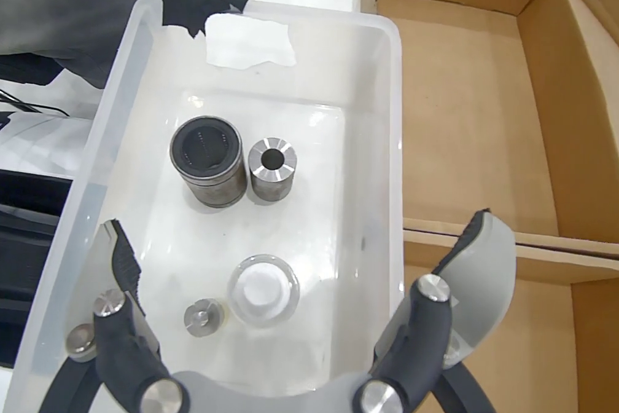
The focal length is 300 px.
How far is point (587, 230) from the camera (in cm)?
24.4
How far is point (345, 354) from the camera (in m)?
0.23
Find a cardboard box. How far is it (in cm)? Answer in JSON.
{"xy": [544, 110], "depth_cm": 30.3}
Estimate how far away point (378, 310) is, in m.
0.17
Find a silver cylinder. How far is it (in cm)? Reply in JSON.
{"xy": [206, 149], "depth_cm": 24.0}
